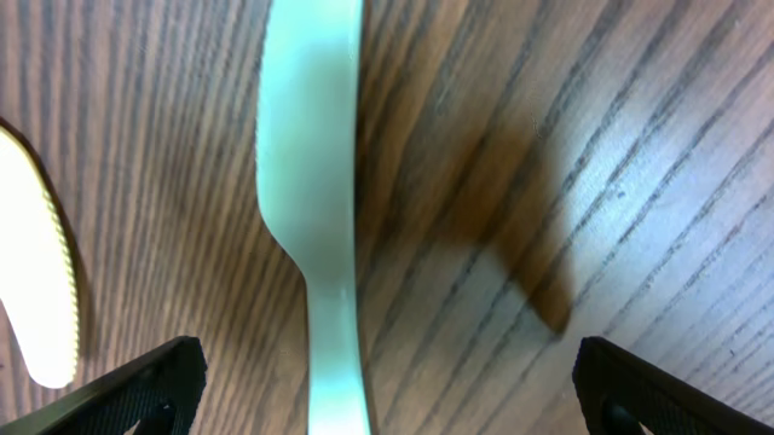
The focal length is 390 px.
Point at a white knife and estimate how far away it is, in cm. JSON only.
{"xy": [307, 88], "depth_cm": 8.2}
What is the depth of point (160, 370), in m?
0.078
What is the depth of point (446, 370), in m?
0.113
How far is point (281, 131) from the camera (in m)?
0.086
